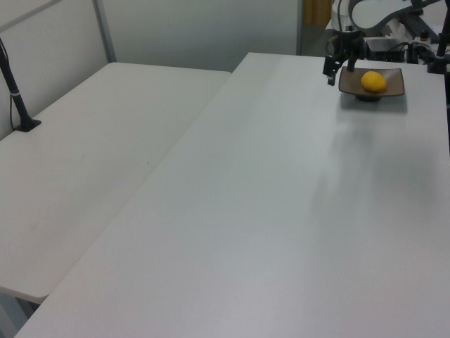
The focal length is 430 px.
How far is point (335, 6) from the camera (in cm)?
112.9
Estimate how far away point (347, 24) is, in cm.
113.3
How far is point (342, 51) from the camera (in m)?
1.209
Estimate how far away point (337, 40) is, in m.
1.189
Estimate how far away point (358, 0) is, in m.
0.995
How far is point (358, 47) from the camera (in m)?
1.268
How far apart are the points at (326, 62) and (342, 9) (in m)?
0.152
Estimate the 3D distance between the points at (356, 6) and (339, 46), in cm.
20.0
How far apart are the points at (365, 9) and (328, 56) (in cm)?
23.0
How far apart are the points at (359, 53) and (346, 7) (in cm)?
20.9
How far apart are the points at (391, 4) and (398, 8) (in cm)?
1.7
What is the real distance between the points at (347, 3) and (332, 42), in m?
0.133
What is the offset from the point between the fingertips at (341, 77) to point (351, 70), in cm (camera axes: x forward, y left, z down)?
1.1, -3.5, -2.4
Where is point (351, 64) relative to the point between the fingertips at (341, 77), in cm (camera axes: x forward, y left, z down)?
0.1, -3.0, -3.9
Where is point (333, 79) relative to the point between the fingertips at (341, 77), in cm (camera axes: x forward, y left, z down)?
-4.1, 3.4, 1.5
